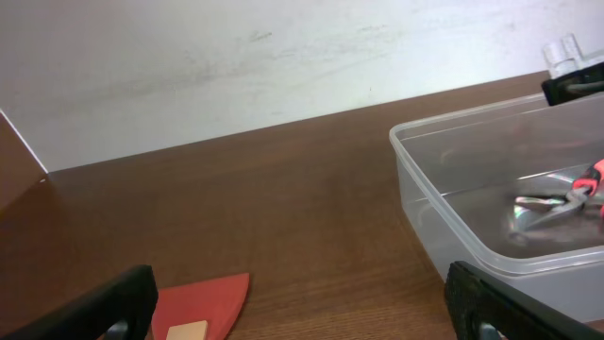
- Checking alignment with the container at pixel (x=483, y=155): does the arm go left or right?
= right
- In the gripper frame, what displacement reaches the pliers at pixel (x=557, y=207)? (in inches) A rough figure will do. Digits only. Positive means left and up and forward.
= [-10, -4, +7]
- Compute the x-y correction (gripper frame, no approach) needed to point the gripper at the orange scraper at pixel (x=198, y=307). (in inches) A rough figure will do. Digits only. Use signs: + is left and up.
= [+4, -6]
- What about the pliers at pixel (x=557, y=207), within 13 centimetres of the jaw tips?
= no
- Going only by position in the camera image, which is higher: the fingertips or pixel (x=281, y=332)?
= the fingertips
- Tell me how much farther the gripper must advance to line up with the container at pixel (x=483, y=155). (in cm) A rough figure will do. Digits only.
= 23
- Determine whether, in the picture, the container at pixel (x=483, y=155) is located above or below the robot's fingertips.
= above
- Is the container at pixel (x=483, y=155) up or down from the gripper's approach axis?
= down
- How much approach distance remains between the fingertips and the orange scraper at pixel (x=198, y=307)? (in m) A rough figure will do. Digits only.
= 0.13
